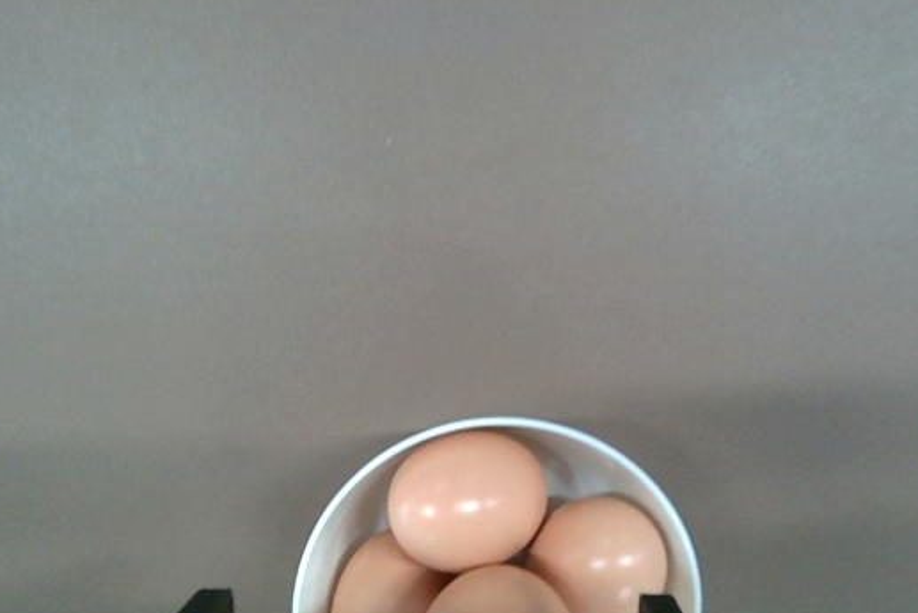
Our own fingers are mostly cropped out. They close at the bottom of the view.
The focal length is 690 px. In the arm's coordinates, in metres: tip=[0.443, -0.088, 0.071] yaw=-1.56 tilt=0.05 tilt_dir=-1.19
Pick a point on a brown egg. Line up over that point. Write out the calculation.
Brown egg: pixel (386, 594)
Spot straight below the gripper: (442, 576)
Offset right in the image ≈ -0.015 m
Offset up in the image ≈ -0.008 m
Image right, in the arm's axes = (cos(yaw), sin(yaw)) = (cos(-1.56), sin(-1.56)) = (0.011, -1.000)
Image up, in the arm's axes = (-sin(yaw), cos(yaw)) = (1.000, 0.011)
Move = offset right × image right + offset up × image up = -0.015 × (0.011, -1.000) + (-0.008) × (1.000, 0.011) = (-0.008, 0.015) m
New position = tip + move = (0.443, -0.088) + (-0.008, 0.015) = (0.435, -0.073) m
Length of the move = √((-0.008)² + 0.015²) = 0.017 m
Lined up to begin with (within 0.02 m)? 0.017 < 0.02, so yes
